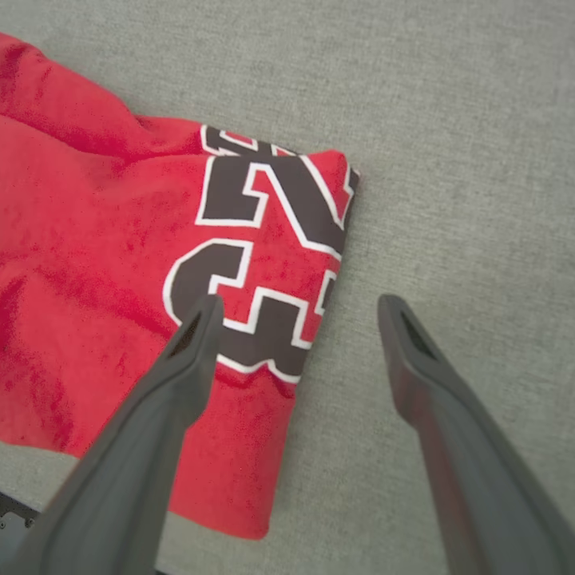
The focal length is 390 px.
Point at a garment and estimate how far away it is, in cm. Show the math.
Location: (93, 212)
Endpoints: (43, 447), (151, 117)
Apparent size = sqrt((151 - 43)**2 + (447 - 117)**2) = 347 px
Actual size ~ 15.7 cm
Depth = focal length * actual size / apparent size = 390 * 15.7 / 347 = 17.6 cm
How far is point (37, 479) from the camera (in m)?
0.191
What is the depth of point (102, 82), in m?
0.205
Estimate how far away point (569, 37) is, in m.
0.175
